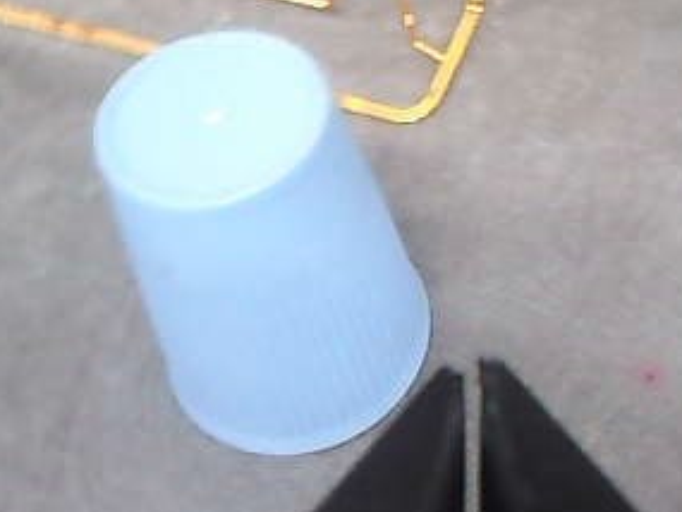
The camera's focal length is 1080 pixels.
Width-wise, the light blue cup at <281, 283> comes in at seven centimetres.
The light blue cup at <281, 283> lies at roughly twenty-seven centimetres from the camera.
